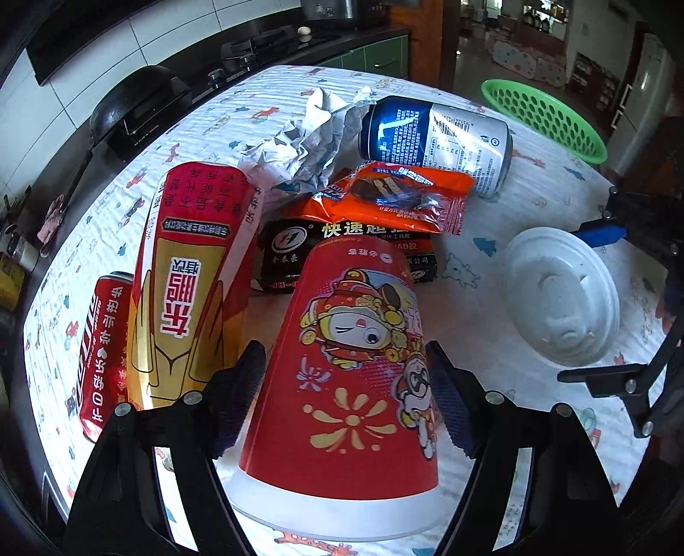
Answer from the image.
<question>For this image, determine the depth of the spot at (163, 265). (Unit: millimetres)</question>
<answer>90 millimetres, roughly.</answer>
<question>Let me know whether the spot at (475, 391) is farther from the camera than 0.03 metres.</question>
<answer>yes</answer>
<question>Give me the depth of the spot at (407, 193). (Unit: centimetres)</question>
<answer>14.8 centimetres.</answer>
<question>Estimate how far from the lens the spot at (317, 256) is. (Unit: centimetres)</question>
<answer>It's roughly 12.3 centimetres from the lens.</answer>
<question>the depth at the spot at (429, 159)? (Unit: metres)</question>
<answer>I'd estimate 0.167 metres.</answer>
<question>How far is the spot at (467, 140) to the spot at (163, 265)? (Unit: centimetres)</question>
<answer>Roughly 18.8 centimetres in a straight line.</answer>
